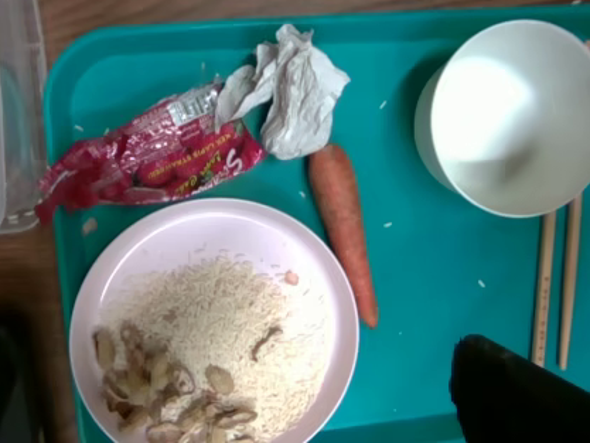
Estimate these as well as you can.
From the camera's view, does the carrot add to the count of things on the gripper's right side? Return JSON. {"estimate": "yes"}
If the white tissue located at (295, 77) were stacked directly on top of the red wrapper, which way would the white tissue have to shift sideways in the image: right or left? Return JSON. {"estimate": "left"}
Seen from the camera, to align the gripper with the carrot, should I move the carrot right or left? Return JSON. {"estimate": "left"}
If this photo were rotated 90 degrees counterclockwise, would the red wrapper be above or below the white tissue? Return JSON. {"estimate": "below"}
